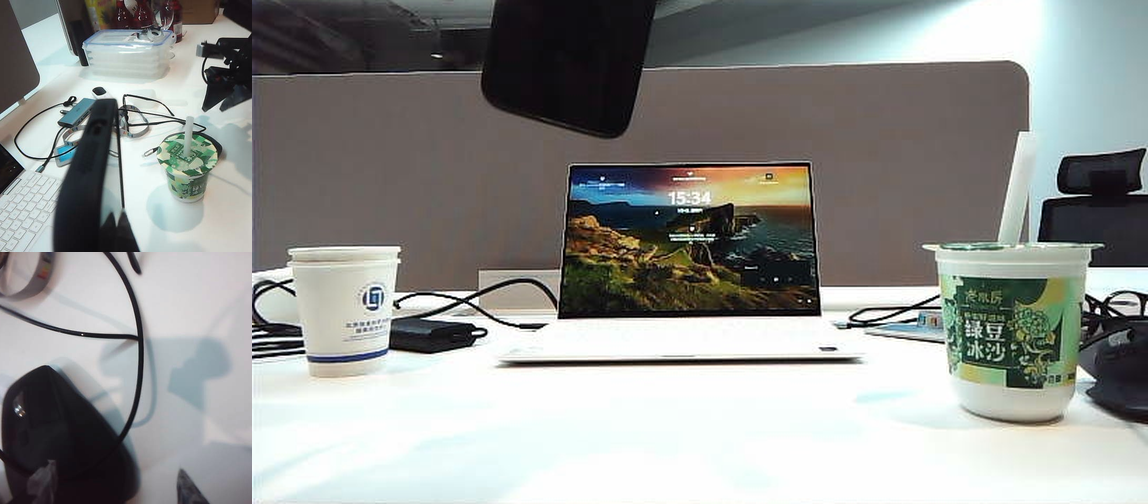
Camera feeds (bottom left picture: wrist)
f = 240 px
Input: Tell me the along-axis distance from the gripper's tips to the black mouse at (58, 444).
Output: 1.7 inches
Input: If the jaws kept going straight ahead, would they pass within 1 inch of the black mouse at (58, 444)? Yes or no?
Output: no
